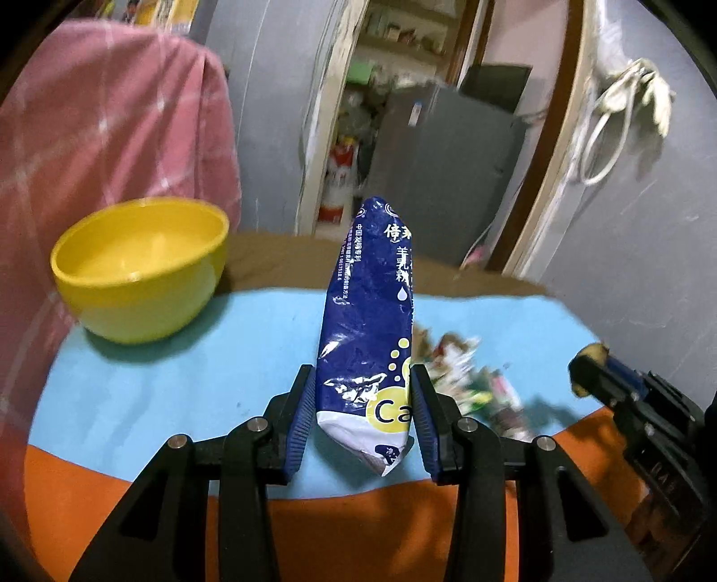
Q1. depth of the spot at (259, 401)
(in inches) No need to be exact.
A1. about 6 inches

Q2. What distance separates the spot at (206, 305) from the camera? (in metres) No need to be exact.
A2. about 0.19 metres

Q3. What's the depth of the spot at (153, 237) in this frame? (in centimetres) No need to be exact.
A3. about 19 centimetres

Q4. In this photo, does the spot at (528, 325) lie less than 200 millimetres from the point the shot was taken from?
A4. no

